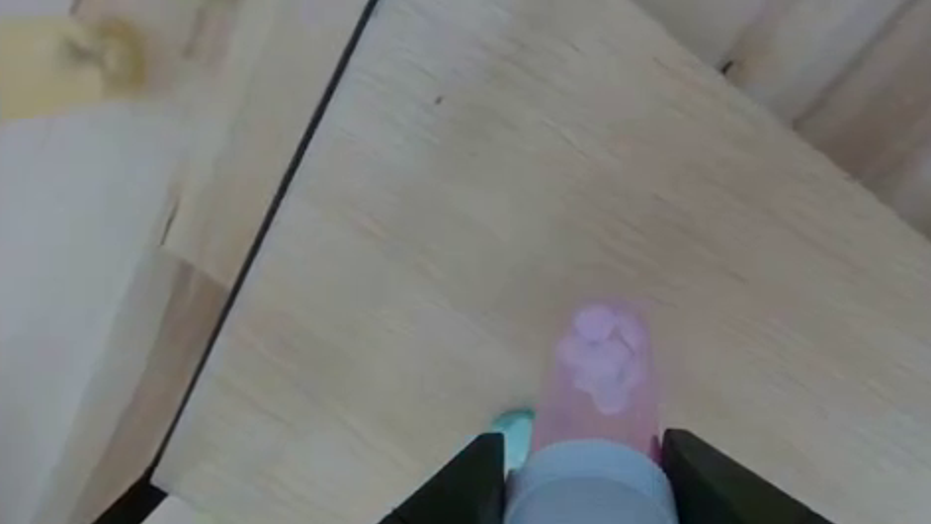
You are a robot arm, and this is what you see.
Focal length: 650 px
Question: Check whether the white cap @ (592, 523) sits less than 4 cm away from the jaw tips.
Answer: Yes.

